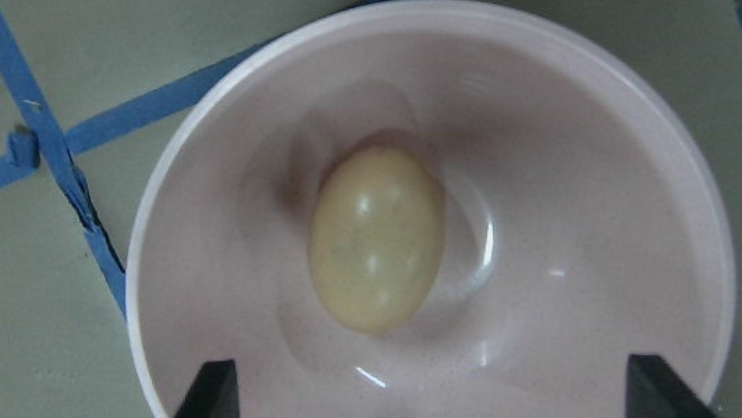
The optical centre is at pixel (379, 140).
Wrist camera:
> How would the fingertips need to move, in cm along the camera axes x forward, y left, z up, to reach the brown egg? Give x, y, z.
(3.2, 1.3, 2.9)
